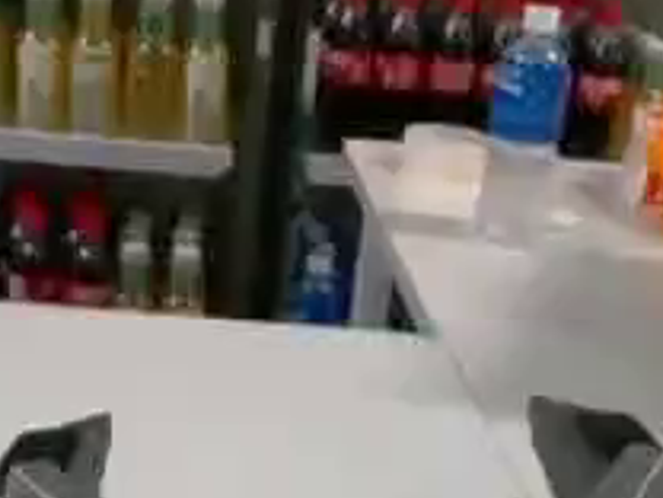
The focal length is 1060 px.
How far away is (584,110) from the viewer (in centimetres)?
147.1

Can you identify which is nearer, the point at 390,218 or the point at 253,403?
the point at 253,403

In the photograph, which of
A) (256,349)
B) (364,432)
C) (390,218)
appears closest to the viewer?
(364,432)

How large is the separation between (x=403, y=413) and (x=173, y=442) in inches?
5.34

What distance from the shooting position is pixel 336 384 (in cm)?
62.6

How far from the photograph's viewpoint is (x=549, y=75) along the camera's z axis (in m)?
0.906

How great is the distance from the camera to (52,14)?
4.379ft

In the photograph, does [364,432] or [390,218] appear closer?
[364,432]

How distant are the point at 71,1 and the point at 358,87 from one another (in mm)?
394

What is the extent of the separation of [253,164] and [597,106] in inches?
19.86

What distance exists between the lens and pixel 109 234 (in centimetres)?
146.4

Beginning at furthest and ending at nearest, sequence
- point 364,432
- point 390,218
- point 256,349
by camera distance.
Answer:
point 390,218, point 256,349, point 364,432

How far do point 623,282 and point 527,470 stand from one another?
1.176ft

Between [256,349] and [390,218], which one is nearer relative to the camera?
[256,349]

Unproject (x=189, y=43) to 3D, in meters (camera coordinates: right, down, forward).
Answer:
(-0.186, -0.269, 1.369)

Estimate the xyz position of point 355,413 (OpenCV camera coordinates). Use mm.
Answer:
(13, 91, 594)

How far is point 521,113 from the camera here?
2.979 feet

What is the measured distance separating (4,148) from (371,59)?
491 millimetres

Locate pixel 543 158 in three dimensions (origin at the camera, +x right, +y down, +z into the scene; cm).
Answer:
(18.4, -8.0, 92.5)

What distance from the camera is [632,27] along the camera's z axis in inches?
58.91

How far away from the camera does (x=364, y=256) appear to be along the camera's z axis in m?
1.280

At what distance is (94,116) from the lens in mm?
1363

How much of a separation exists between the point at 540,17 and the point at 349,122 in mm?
538
